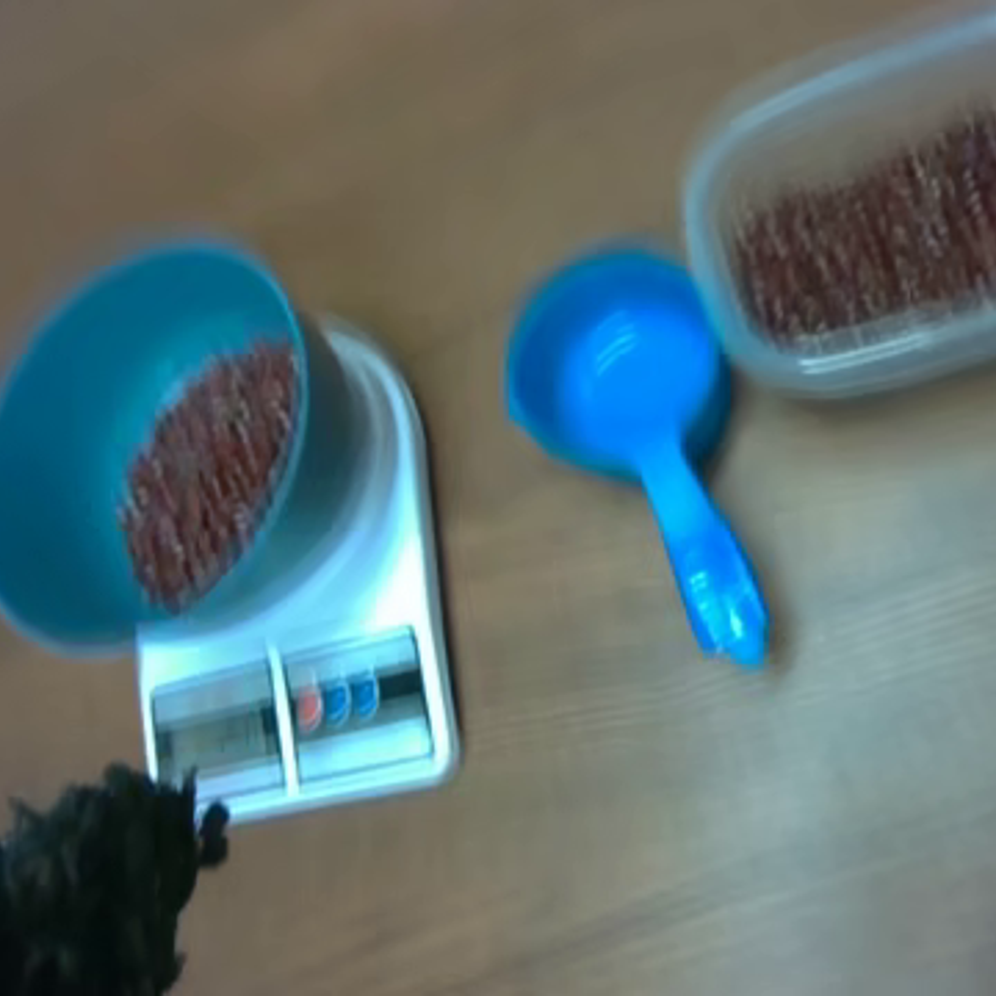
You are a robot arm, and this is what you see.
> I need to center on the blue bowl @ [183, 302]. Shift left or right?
left
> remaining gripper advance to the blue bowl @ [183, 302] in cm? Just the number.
32.2
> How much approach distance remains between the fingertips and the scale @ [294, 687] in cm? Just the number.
24.5
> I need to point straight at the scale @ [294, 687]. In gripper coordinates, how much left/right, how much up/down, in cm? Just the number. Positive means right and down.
(-14.9, 16.6)
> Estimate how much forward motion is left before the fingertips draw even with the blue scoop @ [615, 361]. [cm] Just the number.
31.5
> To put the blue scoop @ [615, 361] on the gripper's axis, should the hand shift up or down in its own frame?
down
